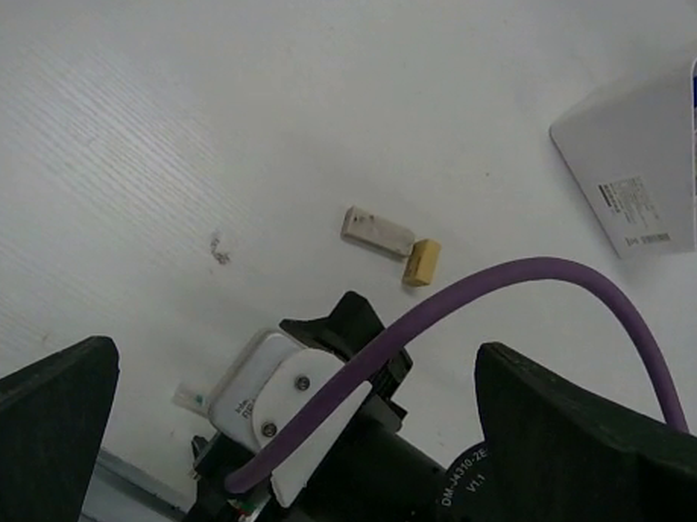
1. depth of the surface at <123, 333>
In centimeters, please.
About 35.2 cm.
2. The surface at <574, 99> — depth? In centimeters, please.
Around 55.0 cm.
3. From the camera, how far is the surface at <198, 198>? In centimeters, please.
Roughly 38.4 cm from the viewpoint.
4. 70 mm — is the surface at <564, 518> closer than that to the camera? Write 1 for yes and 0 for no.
0
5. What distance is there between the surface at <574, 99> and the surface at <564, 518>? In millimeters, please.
Looks like 518 mm.
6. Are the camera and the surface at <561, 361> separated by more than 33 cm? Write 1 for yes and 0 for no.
1
